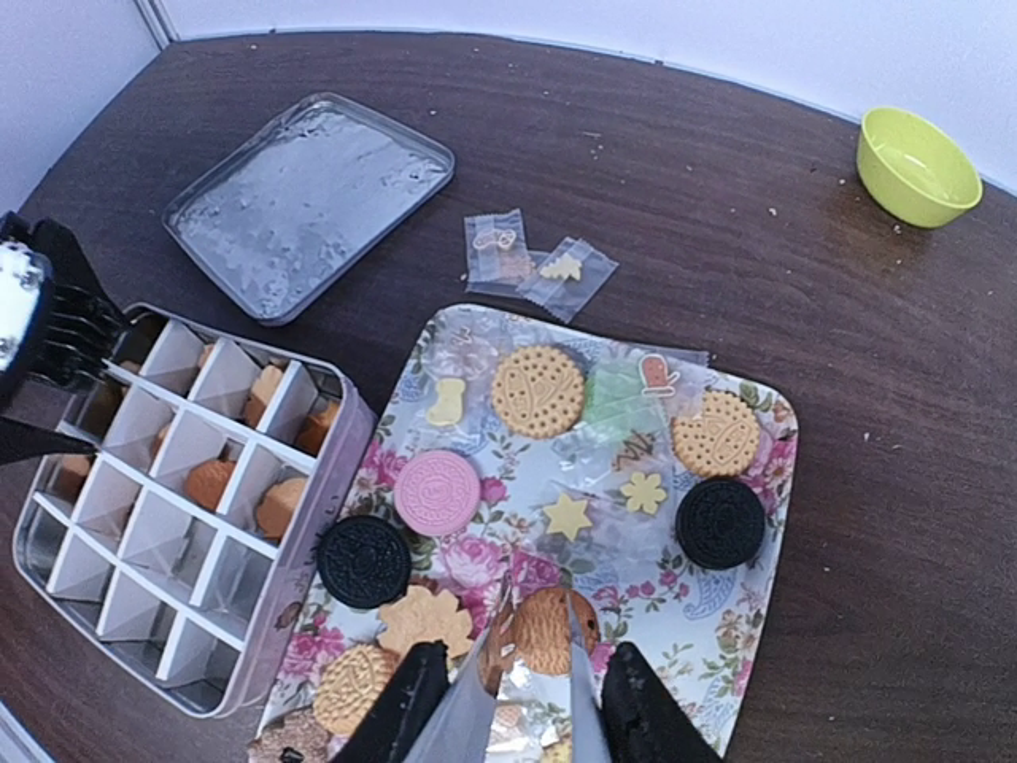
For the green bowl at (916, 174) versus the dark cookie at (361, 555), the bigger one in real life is the green bowl.
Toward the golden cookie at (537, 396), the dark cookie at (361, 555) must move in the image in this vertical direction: up.
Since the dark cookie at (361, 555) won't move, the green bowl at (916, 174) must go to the left in the image to meet it.
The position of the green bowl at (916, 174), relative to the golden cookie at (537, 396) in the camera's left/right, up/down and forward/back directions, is 32.7 cm right, 18.1 cm up and 7.4 cm forward.
